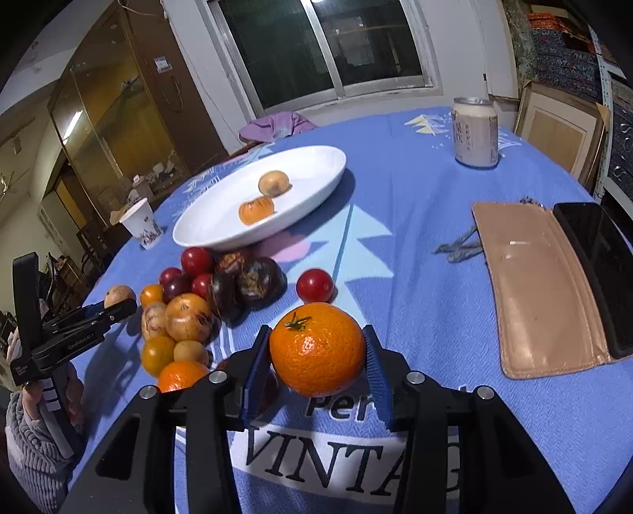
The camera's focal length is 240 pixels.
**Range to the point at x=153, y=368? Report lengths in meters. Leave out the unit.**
0.148

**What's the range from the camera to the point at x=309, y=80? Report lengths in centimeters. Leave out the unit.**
114.9

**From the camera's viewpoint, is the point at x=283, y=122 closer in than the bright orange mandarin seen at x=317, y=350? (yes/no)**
no

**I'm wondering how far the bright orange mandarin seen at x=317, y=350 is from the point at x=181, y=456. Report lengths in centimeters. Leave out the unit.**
13.5

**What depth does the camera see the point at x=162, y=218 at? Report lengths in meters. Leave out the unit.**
0.501

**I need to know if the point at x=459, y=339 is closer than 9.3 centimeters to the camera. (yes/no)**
no

